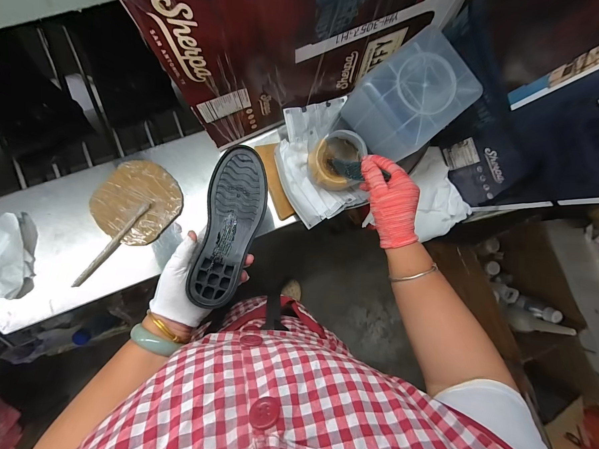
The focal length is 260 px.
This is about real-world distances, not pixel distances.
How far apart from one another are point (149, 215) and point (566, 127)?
0.640 m

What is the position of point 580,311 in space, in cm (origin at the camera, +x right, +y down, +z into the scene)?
(98.7, 30.8, 91.2)

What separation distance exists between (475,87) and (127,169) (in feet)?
1.991

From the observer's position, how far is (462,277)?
0.934 meters

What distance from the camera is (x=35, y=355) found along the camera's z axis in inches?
29.91

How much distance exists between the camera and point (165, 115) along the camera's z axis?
565 millimetres

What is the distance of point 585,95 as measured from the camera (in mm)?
286

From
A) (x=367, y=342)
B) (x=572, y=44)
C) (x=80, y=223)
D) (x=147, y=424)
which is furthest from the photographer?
(x=367, y=342)

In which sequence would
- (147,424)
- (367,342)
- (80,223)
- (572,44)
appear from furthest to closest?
(367,342), (80,223), (572,44), (147,424)

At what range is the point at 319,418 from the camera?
20.4 centimetres

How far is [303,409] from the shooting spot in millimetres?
209

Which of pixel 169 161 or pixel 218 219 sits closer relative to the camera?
pixel 218 219

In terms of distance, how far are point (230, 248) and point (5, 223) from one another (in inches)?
17.21

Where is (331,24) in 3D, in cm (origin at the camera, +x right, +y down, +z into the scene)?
(4.3, -27.2, 35.2)

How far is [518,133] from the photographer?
1.216ft

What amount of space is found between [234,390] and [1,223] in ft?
1.767

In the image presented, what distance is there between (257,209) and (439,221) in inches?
14.88

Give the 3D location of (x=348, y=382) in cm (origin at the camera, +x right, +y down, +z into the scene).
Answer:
(4.3, 13.7, 22.5)

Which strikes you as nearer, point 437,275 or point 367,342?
point 437,275

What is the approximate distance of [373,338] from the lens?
4.084 feet

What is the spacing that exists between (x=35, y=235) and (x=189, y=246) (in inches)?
15.79

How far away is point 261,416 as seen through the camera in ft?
0.639

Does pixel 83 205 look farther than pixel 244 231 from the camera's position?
Yes
